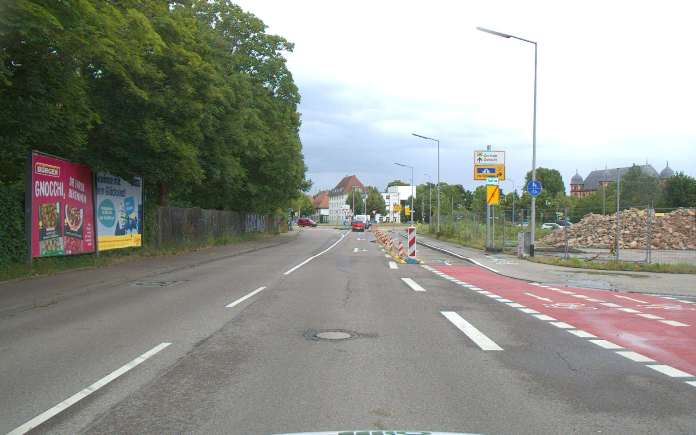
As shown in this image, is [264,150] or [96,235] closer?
[96,235]

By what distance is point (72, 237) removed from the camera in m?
17.1

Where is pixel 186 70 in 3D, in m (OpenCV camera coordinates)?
(-5.53, -4.51, 19.30)

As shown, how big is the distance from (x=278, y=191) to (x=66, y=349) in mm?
34461

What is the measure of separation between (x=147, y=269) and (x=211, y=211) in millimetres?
16820

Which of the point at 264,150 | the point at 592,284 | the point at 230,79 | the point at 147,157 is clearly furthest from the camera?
the point at 264,150

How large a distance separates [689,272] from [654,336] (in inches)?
463

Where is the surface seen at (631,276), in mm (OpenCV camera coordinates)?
(7921, 1685, 16675)

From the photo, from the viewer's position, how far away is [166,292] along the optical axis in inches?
477

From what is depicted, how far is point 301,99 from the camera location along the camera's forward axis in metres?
41.1

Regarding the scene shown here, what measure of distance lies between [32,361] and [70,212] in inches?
476

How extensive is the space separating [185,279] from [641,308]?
10262 millimetres

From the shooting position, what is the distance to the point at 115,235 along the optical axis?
20065mm

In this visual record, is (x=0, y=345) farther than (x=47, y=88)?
No

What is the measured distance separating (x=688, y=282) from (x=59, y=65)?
15841 millimetres

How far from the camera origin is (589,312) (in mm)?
9713

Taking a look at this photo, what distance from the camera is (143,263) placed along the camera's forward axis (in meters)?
18.5

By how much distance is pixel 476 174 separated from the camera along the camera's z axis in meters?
30.0

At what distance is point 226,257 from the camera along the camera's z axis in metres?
23.3

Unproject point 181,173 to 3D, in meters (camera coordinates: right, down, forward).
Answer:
(-6.08, -1.38, 20.69)

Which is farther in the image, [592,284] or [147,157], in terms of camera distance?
[147,157]

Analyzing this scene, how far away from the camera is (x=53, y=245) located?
52.4 feet

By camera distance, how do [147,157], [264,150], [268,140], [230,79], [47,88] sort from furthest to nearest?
1. [268,140]
2. [264,150]
3. [230,79]
4. [147,157]
5. [47,88]
